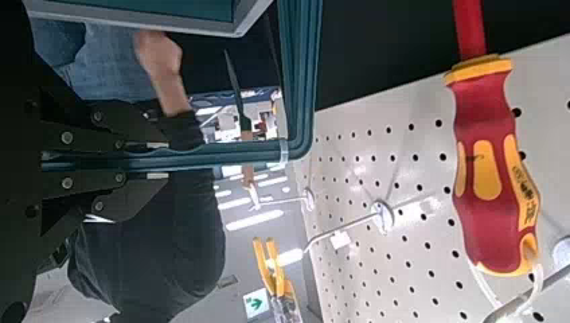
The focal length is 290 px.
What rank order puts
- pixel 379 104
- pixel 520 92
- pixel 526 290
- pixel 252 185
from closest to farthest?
pixel 520 92 < pixel 526 290 < pixel 379 104 < pixel 252 185

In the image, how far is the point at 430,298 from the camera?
290 millimetres

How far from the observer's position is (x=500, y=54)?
204 millimetres

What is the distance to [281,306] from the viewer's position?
45.3 centimetres

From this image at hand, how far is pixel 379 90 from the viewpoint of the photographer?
0.320 m

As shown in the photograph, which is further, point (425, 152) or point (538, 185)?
point (425, 152)

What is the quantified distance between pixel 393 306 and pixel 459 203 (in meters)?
0.260

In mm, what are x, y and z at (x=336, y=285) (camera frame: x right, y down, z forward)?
(80, 194, 466)

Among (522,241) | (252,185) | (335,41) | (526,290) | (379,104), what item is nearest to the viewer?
(522,241)

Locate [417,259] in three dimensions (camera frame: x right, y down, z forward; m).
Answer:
(0.133, 0.096, 0.296)

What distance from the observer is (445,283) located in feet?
0.887

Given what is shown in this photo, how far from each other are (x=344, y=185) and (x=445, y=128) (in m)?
0.167

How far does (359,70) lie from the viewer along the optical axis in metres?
0.344

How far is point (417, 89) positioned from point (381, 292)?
0.821ft

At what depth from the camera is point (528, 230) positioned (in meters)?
0.126

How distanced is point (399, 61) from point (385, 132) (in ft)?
0.237

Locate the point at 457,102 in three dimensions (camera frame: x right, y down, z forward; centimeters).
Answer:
(7.9, -2.9, 13.4)

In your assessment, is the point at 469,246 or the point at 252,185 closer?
the point at 469,246

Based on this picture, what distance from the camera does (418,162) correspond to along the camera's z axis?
27.1 cm

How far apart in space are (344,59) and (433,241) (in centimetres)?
23.3

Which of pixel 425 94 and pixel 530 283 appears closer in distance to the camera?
pixel 530 283

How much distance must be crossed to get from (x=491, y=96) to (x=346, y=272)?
1.187ft

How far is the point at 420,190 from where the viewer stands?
27.8cm
